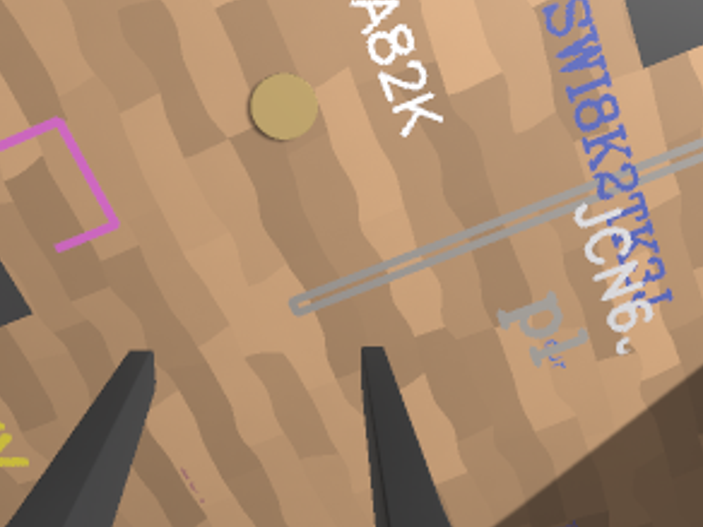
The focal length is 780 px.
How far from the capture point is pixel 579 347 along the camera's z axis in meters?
0.341

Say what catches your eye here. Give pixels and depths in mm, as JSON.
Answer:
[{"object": "coin", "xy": [285, 107], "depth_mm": 290}]

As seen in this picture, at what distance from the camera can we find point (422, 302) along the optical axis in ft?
1.078

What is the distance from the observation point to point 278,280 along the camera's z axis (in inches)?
12.64

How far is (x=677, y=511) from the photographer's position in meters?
0.380

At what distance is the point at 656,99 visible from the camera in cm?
29.9

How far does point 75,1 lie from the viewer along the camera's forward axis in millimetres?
272

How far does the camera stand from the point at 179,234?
0.311m
